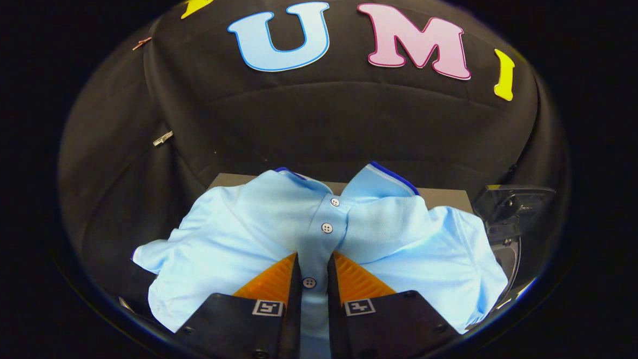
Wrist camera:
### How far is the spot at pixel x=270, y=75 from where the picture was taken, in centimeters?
45.8 cm.

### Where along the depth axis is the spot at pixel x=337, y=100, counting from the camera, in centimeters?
Its depth is about 51.9 cm.

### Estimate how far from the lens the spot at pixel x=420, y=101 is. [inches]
It's about 18.4 in away.

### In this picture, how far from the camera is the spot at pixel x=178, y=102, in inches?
The camera is 19.5 in from the spot at pixel x=178, y=102.

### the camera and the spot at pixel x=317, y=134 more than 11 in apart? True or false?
True

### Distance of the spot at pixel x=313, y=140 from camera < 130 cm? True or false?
True

